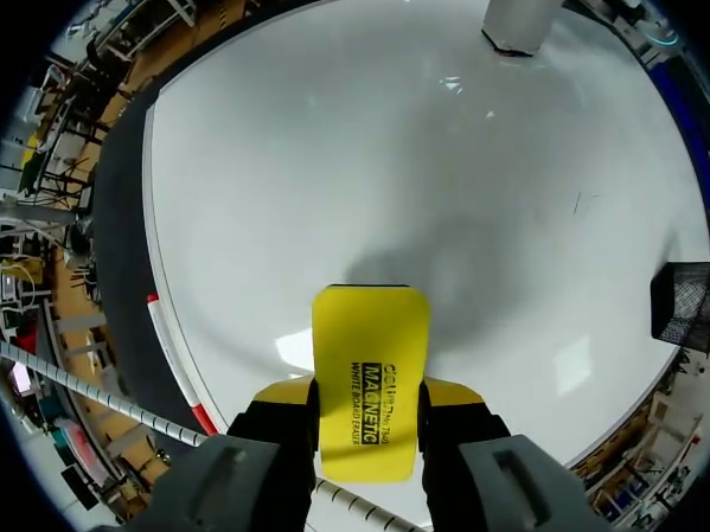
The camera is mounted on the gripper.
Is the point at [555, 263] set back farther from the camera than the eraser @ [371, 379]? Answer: Yes
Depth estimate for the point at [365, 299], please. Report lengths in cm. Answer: 9.4 cm
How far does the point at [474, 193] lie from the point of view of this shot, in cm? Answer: 14.2 cm
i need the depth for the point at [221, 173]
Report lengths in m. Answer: 0.163 m
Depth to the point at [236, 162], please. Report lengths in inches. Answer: 6.4 in
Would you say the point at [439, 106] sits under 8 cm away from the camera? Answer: No
